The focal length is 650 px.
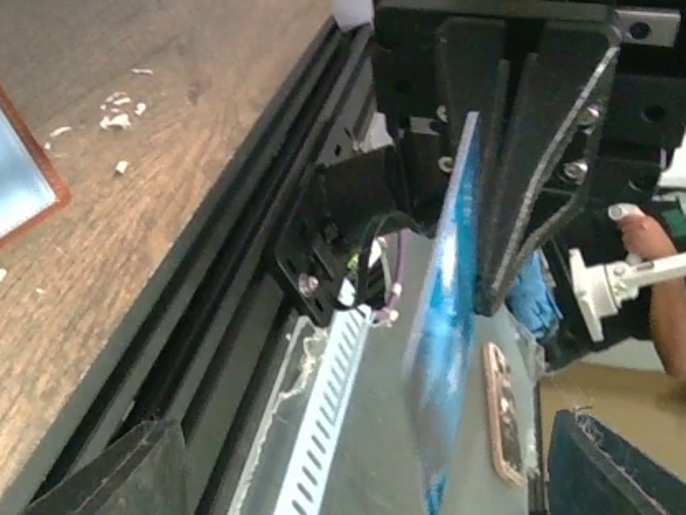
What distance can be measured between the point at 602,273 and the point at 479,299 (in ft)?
4.404

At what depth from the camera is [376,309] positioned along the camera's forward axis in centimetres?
51.8

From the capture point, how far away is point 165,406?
30.5 cm

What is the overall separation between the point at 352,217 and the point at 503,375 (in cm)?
39.8

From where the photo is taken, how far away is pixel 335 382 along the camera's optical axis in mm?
436

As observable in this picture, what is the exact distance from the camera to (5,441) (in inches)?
9.31

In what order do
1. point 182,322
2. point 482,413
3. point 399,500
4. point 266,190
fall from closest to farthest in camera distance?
point 182,322 → point 266,190 → point 399,500 → point 482,413

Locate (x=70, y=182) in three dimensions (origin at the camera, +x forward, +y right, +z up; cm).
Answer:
(29.0, -12.2, 3.4)

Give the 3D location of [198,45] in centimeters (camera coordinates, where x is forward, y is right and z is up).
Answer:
(40.7, -9.2, 13.5)

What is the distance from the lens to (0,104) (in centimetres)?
23.2

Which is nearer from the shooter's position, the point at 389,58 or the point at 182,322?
the point at 389,58

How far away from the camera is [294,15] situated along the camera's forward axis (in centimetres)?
54.9

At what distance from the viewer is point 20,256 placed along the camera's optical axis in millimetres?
260

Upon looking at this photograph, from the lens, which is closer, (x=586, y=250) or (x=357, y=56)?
(x=357, y=56)

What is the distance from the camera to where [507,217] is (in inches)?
6.14

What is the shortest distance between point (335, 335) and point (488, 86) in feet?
0.998

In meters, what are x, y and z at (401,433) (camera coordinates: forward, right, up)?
(0.510, 0.046, -0.136)

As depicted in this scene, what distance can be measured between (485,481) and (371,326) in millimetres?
245

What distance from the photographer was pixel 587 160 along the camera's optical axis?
0.193m

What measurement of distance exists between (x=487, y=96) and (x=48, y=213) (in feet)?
0.572

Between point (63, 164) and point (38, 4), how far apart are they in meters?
0.079

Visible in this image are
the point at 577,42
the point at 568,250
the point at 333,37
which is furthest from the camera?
the point at 568,250

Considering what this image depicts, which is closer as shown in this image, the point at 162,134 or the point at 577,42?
the point at 577,42
